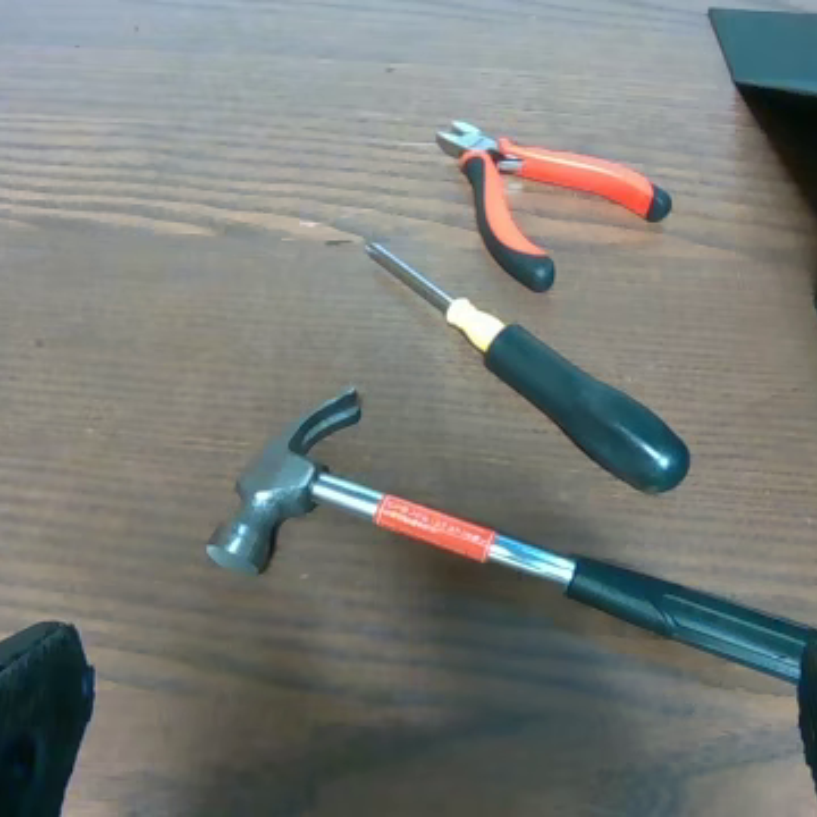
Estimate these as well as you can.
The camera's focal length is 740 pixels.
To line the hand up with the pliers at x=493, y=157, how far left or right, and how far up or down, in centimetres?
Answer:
Roughly 1.9 cm to the right and 3.0 cm up.
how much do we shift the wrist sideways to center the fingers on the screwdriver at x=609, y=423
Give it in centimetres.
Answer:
Looks like 5.0 cm to the right.
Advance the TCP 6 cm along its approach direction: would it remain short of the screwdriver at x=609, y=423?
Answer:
yep
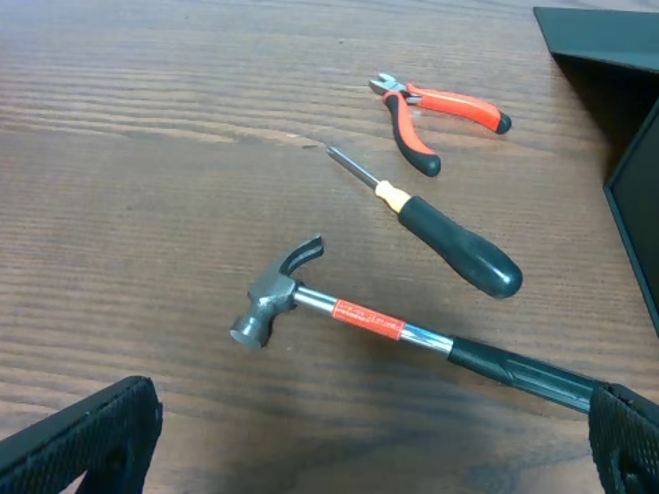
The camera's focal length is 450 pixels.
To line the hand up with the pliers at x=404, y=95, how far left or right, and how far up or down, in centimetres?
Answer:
Roughly 1.9 cm to the right and 3.0 cm up.
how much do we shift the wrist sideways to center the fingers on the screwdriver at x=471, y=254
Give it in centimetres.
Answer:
Looks like 4.9 cm to the right.
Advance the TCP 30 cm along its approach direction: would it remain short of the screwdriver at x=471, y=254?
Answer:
nope
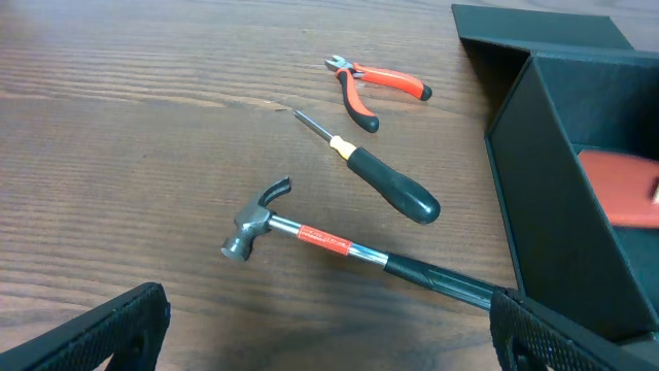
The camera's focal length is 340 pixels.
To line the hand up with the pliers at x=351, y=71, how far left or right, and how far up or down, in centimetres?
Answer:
Roughly 1.9 cm to the right and 3.0 cm up.
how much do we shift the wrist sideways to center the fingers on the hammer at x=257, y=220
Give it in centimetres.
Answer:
Looks like 4.8 cm to the left.
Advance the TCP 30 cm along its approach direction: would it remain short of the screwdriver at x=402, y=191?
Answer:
nope
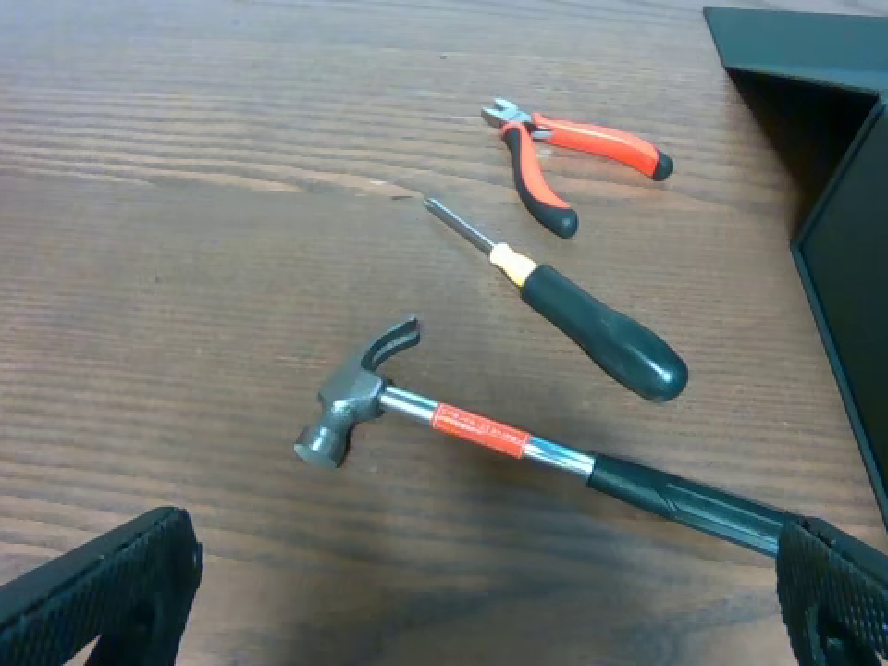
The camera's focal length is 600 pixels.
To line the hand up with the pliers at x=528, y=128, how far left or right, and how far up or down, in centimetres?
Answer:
Roughly 1.9 cm to the right and 3.0 cm up.
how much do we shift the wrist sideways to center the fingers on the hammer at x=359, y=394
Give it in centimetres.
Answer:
Looks like 4.8 cm to the left.
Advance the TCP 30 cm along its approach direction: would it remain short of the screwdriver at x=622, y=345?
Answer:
nope
